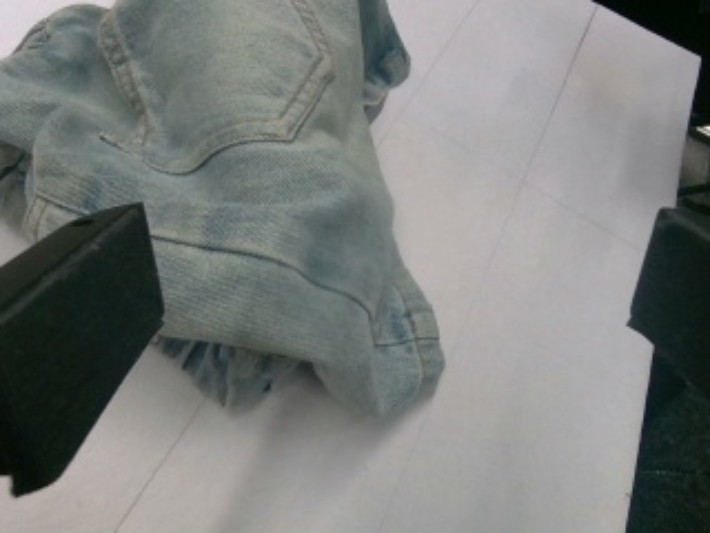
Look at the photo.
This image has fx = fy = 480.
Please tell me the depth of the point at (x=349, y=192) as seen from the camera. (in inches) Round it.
7 inches
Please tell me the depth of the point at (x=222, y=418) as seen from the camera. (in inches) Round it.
8 inches
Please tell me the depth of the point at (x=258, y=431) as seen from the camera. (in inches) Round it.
8 inches
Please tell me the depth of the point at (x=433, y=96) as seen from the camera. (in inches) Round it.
13 inches
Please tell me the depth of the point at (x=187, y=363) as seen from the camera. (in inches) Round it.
8 inches
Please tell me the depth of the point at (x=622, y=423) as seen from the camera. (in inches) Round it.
10 inches
